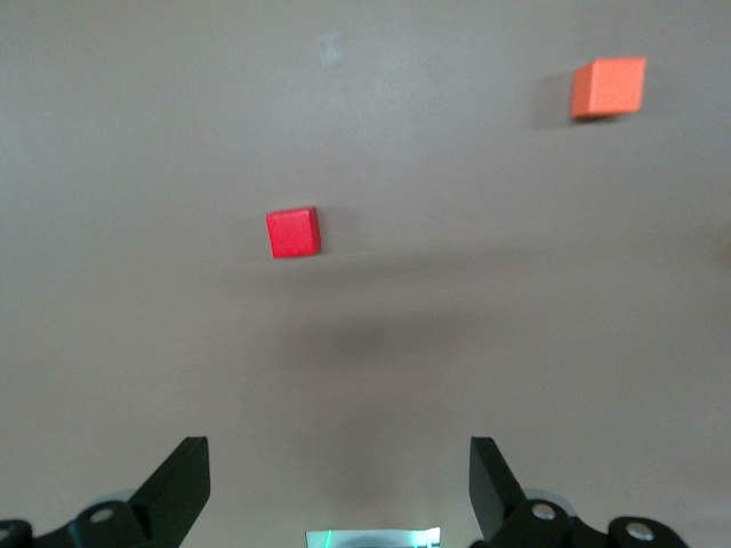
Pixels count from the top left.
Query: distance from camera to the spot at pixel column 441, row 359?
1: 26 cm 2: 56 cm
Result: 2: 56 cm
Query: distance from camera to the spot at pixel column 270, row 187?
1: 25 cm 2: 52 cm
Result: 2: 52 cm
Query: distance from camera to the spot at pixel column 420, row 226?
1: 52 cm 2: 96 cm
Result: 1: 52 cm
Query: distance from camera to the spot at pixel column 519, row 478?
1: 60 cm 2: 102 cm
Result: 1: 60 cm
